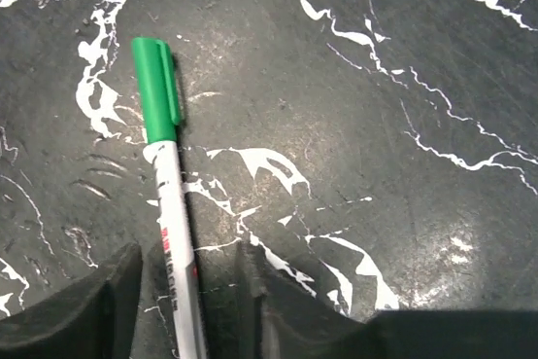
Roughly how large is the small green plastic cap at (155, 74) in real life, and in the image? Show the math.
Physical span ≈ 3.7 cm
Endpoints: (149, 38), (166, 139)
Span in pixels = √((166 − 149)² + (139 − 38)²) = 102 px
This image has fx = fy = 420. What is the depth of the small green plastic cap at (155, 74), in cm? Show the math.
Distance from the camera = focal length × physical span ÷ span in pixels = 420 × 3.7 ÷ 102 = 15.2 cm
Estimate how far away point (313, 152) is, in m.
0.15
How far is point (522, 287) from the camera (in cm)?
13.1
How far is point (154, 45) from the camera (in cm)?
15.3
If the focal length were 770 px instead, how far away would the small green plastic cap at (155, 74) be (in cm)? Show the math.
Distance from the camera = focal length × physical span ÷ span in pixels = 770 × 3.7 ÷ 102 = 27.9 cm
